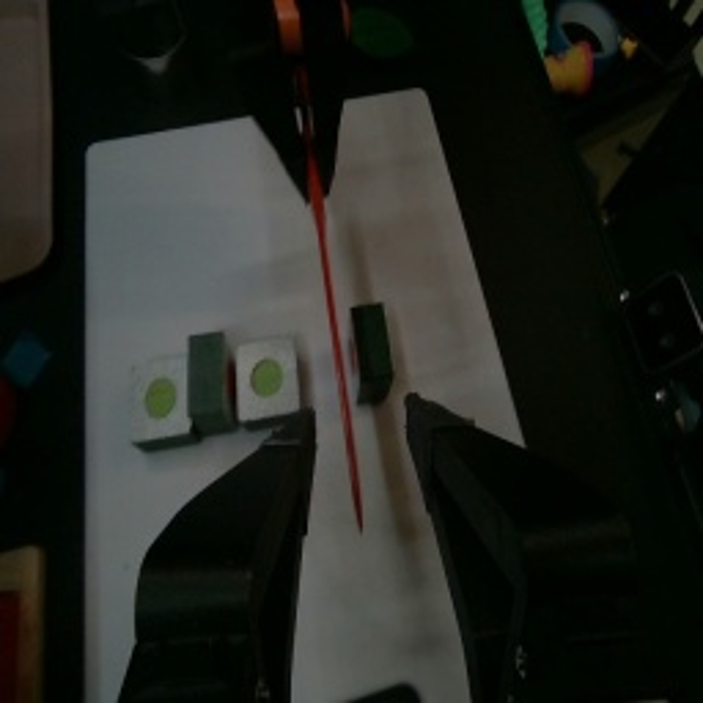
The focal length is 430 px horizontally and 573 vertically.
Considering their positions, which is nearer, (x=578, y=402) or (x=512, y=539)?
(x=512, y=539)

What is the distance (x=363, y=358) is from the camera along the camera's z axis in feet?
0.790

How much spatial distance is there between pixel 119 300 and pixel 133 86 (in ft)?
0.445

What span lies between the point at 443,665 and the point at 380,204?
0.227 metres

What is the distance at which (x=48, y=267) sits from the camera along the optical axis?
0.934 ft

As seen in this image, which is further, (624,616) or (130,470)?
(130,470)

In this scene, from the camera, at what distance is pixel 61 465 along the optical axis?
25.3 centimetres

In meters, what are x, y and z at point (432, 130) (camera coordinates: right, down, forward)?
(0.062, -0.131, 0.324)

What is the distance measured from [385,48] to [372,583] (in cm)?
30.4

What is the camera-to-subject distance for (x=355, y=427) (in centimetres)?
26.8

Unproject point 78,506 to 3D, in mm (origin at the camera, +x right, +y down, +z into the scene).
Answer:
(-162, 66, 248)

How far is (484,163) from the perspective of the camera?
320 mm

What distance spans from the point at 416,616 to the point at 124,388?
0.207 m

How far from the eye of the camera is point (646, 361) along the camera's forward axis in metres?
0.276

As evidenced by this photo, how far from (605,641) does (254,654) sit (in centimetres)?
5.9

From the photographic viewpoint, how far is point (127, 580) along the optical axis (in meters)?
0.240

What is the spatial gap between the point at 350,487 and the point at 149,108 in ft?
0.853

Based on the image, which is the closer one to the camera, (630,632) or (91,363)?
(630,632)

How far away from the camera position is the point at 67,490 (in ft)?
0.820

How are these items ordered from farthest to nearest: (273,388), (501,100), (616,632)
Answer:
(501,100) > (273,388) > (616,632)

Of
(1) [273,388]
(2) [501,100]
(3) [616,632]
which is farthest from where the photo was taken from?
(2) [501,100]

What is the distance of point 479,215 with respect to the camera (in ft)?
1.013

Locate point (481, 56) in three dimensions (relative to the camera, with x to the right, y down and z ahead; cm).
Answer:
(10.7, -18.7, 34.7)
